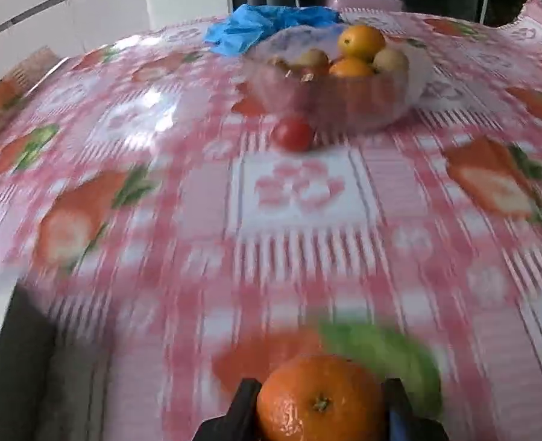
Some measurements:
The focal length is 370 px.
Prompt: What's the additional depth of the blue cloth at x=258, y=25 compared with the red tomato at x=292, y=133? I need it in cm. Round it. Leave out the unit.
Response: 17

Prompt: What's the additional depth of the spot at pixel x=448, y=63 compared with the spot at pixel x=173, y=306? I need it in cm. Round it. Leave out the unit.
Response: 19

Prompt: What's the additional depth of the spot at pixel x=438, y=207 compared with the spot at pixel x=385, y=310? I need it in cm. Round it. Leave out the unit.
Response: 4

